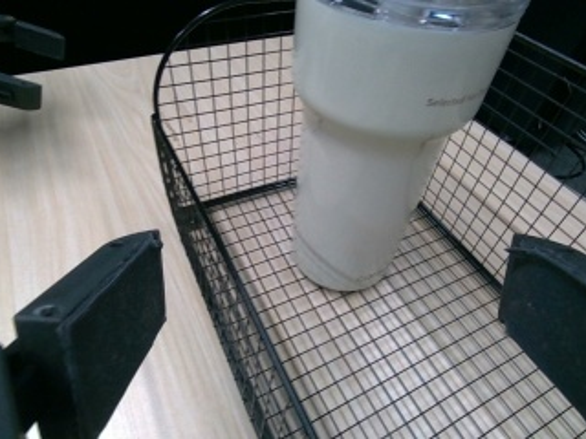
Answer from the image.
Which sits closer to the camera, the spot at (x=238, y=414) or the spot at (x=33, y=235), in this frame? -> The spot at (x=238, y=414).
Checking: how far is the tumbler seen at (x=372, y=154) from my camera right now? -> 0.19 metres.
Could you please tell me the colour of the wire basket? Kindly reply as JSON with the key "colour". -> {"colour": "black"}
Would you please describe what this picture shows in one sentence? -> A white tumbler with a clear lid stands in a black wire mesh basket on a light wood-grain table, with dark gripper jaws at the sides of the view.
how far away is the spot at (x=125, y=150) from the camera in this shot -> 0.39 metres.
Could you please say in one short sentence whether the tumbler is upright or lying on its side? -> The tumbler is upright.
